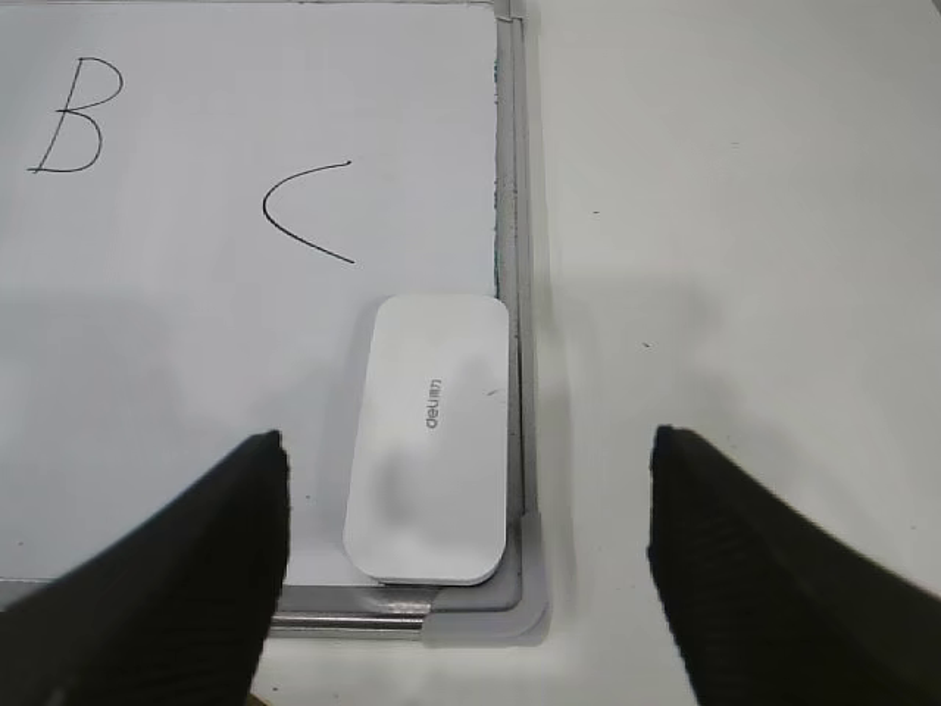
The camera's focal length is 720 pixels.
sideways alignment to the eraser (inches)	left: 0.5
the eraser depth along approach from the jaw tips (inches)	5.9
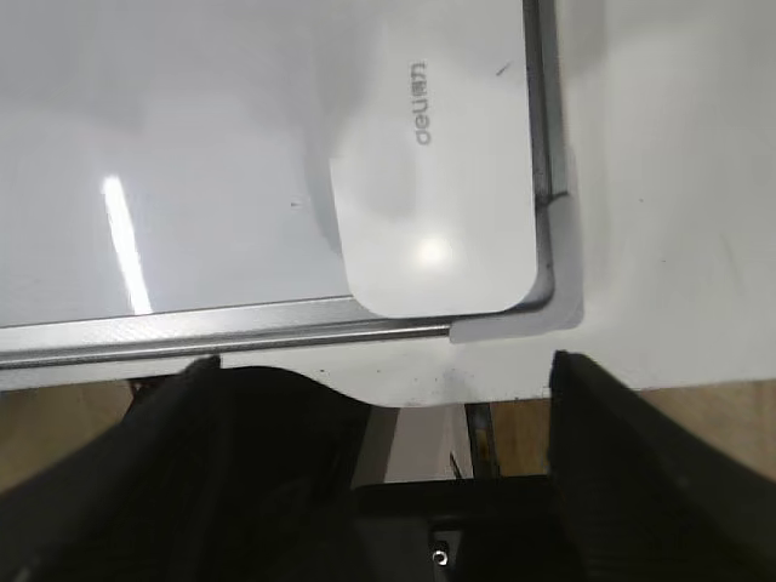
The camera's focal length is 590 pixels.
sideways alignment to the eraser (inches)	right: 0.7
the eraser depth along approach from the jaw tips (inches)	2.9
